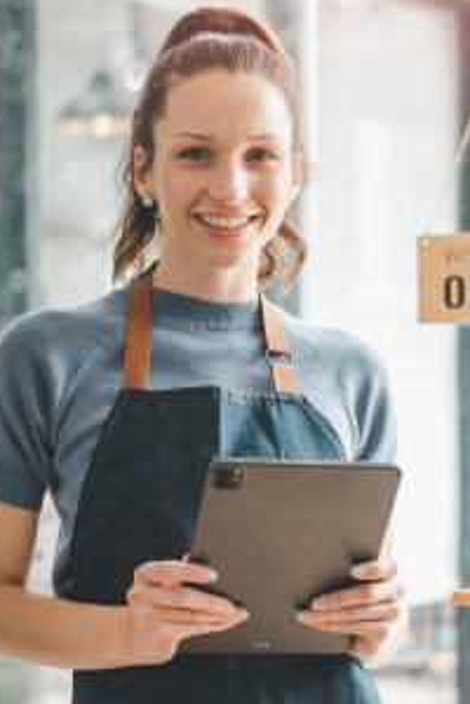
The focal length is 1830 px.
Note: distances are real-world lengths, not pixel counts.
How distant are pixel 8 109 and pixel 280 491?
1813mm

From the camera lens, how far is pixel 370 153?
14.0 ft

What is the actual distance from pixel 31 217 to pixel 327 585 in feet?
5.69

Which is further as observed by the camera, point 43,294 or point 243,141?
point 43,294

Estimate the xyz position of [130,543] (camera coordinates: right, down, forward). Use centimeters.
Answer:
(-10, 18, 170)

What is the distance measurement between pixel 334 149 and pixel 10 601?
2.72m

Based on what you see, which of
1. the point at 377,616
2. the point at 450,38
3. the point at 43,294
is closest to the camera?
the point at 377,616

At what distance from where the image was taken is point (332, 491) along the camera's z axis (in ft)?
5.05

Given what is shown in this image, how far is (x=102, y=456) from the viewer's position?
1.69 metres

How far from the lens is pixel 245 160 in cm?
176

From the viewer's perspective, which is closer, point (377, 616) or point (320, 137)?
point (377, 616)

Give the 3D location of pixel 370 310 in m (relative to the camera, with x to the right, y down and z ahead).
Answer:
(0.30, -0.09, 4.07)

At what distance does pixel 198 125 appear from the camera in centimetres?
173

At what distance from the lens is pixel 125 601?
1.69 metres

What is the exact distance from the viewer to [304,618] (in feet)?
5.27

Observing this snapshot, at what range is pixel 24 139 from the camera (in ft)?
10.6

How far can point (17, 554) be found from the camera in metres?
1.72

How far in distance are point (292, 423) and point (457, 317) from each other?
6.43 ft

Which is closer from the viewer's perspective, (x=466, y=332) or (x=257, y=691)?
(x=257, y=691)

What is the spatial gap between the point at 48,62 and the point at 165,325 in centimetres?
157

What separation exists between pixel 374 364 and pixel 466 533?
2.11m

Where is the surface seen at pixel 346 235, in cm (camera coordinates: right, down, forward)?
(25, -26, 414)

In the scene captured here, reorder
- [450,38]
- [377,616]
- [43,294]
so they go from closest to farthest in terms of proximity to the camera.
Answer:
[377,616], [43,294], [450,38]
